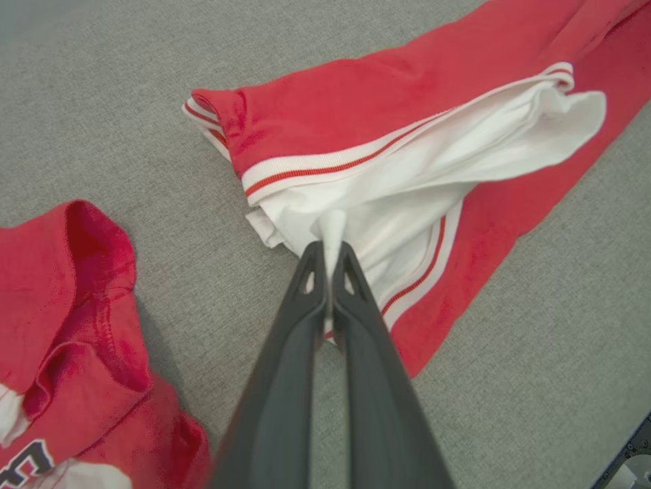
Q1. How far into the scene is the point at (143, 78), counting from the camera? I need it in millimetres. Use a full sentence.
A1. The estimated depth of the point at (143, 78) from the camera is 220 millimetres.

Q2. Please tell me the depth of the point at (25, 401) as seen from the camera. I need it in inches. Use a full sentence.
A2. The point at (25, 401) has a depth from the camera of 5.2 inches.

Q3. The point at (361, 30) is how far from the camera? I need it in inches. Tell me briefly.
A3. The point at (361, 30) is at a depth of 9.6 inches.

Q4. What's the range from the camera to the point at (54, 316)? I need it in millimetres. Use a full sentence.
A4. Looking through the camera, the point at (54, 316) is about 137 millimetres away.

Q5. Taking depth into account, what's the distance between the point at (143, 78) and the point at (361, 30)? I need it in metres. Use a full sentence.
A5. In the real scene, the point at (143, 78) and the point at (361, 30) are separated by 0.160 metres, point to point.

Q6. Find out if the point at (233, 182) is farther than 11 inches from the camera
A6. no

